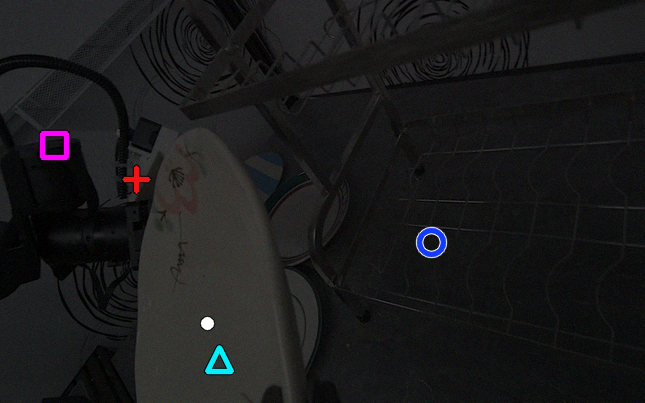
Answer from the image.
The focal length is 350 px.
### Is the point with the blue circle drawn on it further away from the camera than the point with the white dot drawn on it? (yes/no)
Yes.

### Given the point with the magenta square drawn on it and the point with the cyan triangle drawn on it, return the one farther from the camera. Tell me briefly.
The more distant is the point with the magenta square drawn on it.

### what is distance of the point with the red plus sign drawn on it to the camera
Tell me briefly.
Looks like 35.7cm.

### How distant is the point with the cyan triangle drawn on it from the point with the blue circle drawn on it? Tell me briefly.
Looks like 36.9cm.

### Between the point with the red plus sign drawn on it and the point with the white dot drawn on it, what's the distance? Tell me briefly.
Roughly 25.7cm.

